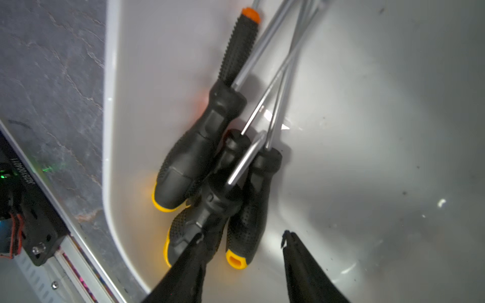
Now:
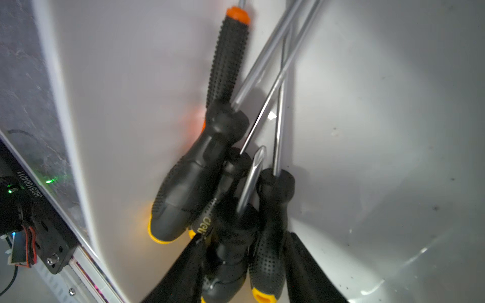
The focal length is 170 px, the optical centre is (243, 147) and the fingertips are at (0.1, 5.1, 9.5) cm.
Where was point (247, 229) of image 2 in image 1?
[232, 201]
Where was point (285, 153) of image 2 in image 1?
[277, 133]
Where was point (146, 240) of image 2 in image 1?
[148, 208]
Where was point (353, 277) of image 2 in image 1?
[332, 258]
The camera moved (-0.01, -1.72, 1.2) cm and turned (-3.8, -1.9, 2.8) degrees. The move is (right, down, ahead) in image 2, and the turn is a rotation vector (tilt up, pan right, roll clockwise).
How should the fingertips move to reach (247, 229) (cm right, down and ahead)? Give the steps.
Same point in image 1: (232, 201)
Lens distortion: small
Without the rotation = (232, 201) rotated by (3.8, 1.9, -2.8) degrees = (240, 189)
Shift in y = 189 − 229 = -40 px
Pixels from centre = 189 − 147 = 42 px
Depth = (focal length × move down − pixels from centre × move ahead) / shift = (170 × (-1.72) − 42 × 1.2) / (-40) = (-292.4 − 50.4) / (-40) = -342.8 / (-40) = 8.6 cm
Right of the camera ≈ 0.2 cm
Down from the camera ≈ 3.8 cm
From the fingertips = (right, down, depth) − fingertips = (0.2, 3.8, 8.6) − (0.1, 5.1, 9.5) = (0.1, -1.3, -0.9) cm
Between the fingers? maybe
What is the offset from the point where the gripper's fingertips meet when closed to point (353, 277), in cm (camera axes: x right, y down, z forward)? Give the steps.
Same point in image 1: (332, 258)
Lens distortion: small
Without the rotation = (332, 258) rotated by (3.8, 1.9, -2.8) degrees = (341, 240)
Shift in y = 240 − 277 = -37 px
Pixels from centre = 240 − 147 = 93 px
Depth = (focal length × move down − pixels from centre × move ahead) / shift = (170 × (-1.72) − 93 × 1.2) / (-37) = (-292.4 − 111.6) / (-37) = -404 / (-37) = 10.9 cm
Right of the camera ≈ 7.0 cm
Down from the camera ≈ 7.7 cm
From the fingertips = (right, down, depth) − fingertips = (7.0, 7.7, 10.9) − (0.1, 5.1, 9.5) = (6.9, 2.6, 1.4) cm
Between the fingers? no
